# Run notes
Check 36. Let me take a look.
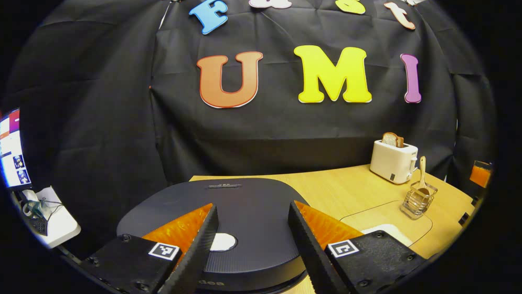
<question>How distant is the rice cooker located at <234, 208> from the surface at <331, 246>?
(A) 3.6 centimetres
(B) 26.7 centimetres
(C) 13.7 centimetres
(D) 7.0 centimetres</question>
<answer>C</answer>
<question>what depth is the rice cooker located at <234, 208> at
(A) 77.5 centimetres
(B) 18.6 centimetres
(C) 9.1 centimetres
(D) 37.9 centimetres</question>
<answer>B</answer>
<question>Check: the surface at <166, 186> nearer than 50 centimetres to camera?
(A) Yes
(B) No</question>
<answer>B</answer>
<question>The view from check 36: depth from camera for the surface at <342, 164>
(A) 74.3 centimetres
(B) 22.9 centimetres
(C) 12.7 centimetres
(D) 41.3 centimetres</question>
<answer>A</answer>
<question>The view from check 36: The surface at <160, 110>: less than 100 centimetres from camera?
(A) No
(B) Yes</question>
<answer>B</answer>
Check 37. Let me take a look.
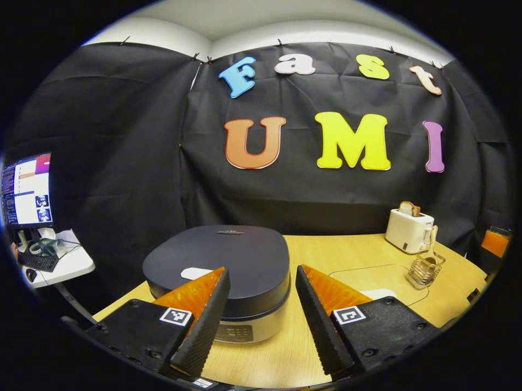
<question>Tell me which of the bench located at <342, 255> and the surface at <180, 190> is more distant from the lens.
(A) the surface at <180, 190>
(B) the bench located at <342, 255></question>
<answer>A</answer>
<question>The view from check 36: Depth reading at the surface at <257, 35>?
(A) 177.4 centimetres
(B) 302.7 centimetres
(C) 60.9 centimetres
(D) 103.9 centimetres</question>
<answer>C</answer>
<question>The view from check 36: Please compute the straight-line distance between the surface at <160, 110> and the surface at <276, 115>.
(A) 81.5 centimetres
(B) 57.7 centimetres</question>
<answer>B</answer>
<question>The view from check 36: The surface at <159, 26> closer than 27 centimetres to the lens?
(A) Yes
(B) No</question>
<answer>B</answer>
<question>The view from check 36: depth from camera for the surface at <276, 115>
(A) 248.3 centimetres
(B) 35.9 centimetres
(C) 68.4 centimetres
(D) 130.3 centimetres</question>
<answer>C</answer>
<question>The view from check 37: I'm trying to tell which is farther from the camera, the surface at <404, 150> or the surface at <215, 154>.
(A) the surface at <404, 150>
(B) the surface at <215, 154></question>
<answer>B</answer>
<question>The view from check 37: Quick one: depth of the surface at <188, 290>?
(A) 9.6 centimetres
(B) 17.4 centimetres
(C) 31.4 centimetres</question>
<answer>A</answer>
